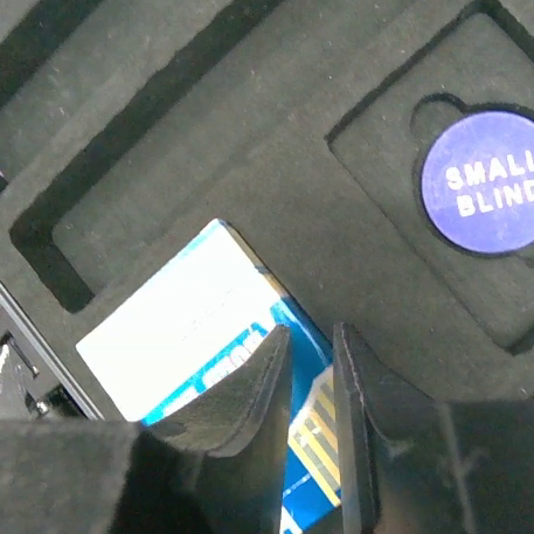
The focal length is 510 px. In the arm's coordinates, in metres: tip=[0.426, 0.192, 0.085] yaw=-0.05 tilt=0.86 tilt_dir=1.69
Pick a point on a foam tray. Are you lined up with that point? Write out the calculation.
Foam tray: pixel (123, 111)
Going straight down, the gripper lands at: (313, 332)
Gap right in the image ~ -0.069 m
Gap up in the image ~ 0.073 m
Image right, in the arm's axes = (cos(yaw), sin(yaw)) = (cos(-0.05), sin(-0.05)) = (0.999, -0.050)
Image up, in the arm's axes = (-sin(yaw), cos(yaw)) = (0.050, 0.999)
Move = gap right * image right + gap up * image up = -0.069 * (0.999, -0.050) + 0.073 * (0.050, 0.999) = (-0.065, 0.076) m
New position = tip + move = (0.426, 0.192) + (-0.065, 0.076) = (0.361, 0.268) m
Distance to move = sqrt((-0.065)**2 + 0.076**2) = 0.100 m
Lined up (within 0.02 m)? 0.100 >= 0.02, so no
